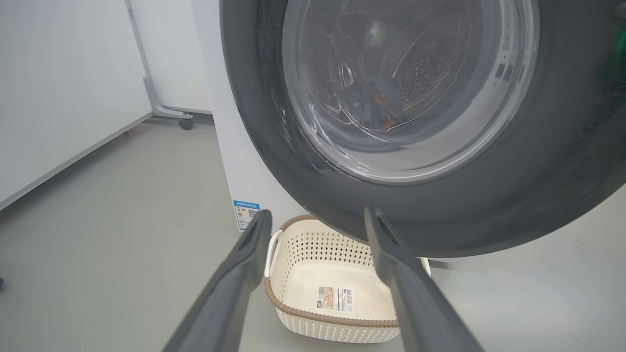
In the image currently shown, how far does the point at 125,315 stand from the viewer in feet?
1.327

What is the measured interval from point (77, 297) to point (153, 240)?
0.157m

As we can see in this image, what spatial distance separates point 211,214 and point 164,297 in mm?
214

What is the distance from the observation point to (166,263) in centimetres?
48.9

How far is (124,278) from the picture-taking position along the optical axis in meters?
0.446

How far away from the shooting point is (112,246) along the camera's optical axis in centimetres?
48.3

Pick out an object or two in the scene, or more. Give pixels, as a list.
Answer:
- clothes (376,104)

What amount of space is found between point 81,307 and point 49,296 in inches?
2.48

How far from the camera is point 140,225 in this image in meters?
0.536

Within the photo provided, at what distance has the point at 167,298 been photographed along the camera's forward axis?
44.2 cm

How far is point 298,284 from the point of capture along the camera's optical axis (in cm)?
51.5

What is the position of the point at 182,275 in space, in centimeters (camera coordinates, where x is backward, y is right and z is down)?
(-48.1, -26.8, 17.9)

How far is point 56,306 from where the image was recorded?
0.381 m

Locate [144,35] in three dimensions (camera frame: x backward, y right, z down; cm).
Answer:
(-89.2, -65.6, -58.5)
